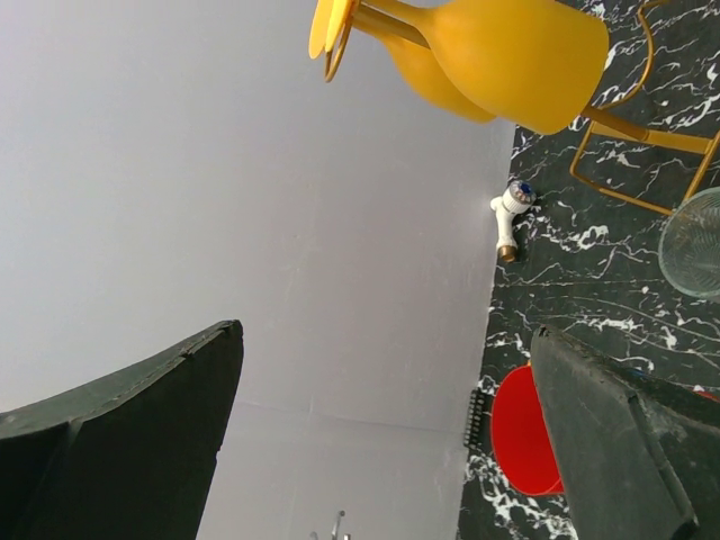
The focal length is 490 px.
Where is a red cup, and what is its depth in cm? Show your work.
Position in the image: (519, 430)
Edge pixels: (504, 379), (535, 496)
Size in the image = √((535 − 504)² + (496 − 379)²) = 121 px
Physical size ≈ 8.0 cm
Depth = focal length × physical size ÷ size in the image = 490 × 8.0 ÷ 121 = 32.4 cm
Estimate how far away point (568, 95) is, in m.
0.32
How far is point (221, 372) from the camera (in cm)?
13.1
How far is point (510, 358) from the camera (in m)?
0.62
